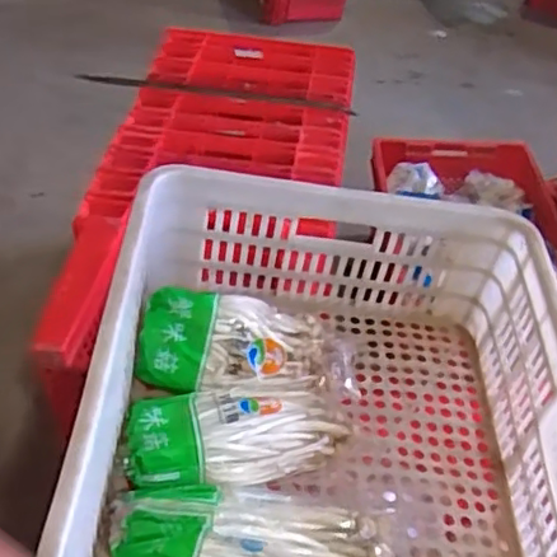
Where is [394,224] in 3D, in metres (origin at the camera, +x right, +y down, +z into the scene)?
(0.121, -0.056, 0.761)

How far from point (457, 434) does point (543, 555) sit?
0.15 m

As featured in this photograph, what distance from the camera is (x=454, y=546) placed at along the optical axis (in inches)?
25.81

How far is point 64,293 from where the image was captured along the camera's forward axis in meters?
1.09

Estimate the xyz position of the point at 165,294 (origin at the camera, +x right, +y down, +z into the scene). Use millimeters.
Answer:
(-108, 15, 720)

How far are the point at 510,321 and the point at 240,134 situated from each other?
0.78 m

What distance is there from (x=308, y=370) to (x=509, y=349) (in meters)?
0.21

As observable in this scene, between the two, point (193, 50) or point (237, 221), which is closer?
point (237, 221)

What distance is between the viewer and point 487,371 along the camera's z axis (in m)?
0.79

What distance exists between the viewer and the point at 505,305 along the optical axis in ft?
2.48

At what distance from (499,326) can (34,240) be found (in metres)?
1.54

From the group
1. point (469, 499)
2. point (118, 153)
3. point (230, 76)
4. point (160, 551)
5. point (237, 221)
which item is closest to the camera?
point (160, 551)

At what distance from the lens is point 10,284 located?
1951 millimetres

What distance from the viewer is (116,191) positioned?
1.23 metres

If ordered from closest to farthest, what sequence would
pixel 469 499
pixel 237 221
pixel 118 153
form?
pixel 469 499 → pixel 237 221 → pixel 118 153

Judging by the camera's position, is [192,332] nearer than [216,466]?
No

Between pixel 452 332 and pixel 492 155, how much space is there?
1.17 metres

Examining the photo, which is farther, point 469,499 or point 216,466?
point 469,499

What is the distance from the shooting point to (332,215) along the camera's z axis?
2.479 ft

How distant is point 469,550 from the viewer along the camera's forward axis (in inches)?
25.87

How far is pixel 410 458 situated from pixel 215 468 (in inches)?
7.84

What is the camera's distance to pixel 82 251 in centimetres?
111.7

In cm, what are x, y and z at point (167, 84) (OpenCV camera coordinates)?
(-22.0, -38.5, 146.6)
